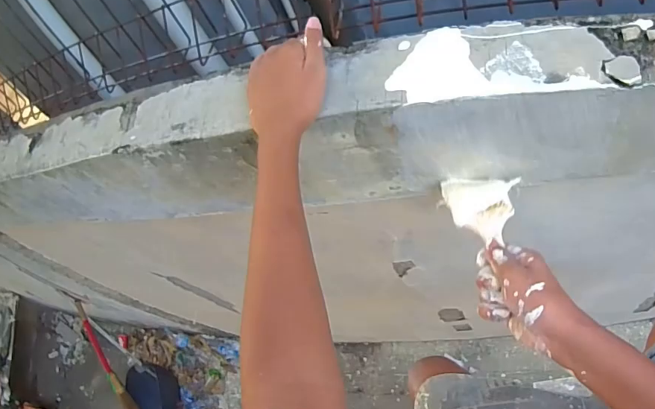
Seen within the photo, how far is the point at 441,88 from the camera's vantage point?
0.46 metres

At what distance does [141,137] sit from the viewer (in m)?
0.58

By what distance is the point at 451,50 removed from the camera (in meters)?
0.45

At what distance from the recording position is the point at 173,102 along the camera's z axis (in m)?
0.58

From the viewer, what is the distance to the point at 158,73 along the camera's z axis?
0.97 m
